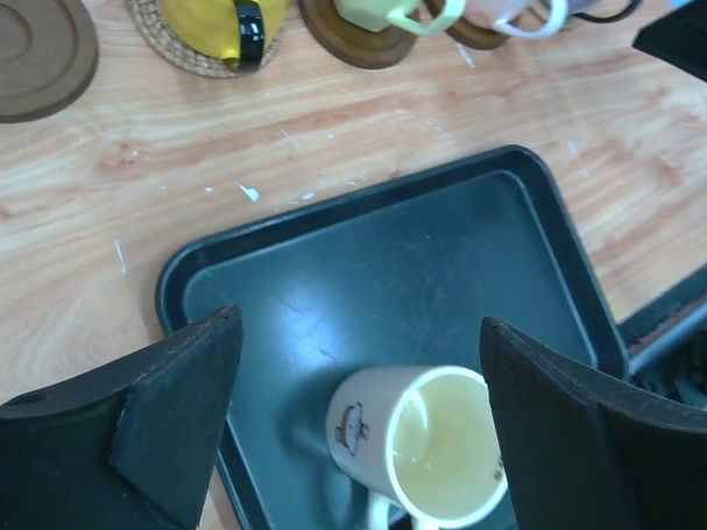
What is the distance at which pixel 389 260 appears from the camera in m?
0.351

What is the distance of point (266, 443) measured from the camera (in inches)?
11.47

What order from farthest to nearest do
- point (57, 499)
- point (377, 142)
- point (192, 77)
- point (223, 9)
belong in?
point (377, 142) → point (192, 77) → point (223, 9) → point (57, 499)

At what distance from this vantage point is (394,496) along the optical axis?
0.224 meters

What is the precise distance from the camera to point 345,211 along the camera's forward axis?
0.332 meters

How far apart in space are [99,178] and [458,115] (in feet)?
0.958

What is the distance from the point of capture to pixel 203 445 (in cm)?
11.7

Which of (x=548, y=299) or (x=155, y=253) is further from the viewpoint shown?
(x=548, y=299)

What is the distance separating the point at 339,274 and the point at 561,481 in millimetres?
255

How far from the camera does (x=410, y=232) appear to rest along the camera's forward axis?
36.3 centimetres

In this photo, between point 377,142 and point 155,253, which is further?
point 377,142

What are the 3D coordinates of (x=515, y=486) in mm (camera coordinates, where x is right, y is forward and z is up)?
(40, 111, -55)

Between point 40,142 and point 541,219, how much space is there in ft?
1.280

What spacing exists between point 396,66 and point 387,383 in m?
0.273

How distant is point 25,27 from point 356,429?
12.42 inches

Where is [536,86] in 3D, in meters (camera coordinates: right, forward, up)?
(0.185, 0.453, 0.180)

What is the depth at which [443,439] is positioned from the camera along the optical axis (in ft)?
0.973

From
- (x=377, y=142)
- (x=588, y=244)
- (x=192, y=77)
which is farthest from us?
(x=588, y=244)

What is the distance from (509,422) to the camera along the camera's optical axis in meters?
0.116

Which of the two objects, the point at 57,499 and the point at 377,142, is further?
the point at 377,142

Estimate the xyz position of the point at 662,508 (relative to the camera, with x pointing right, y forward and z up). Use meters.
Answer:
(0.042, 0.060, -0.033)

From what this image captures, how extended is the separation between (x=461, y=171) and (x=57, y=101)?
289 millimetres

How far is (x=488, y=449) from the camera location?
26.4cm
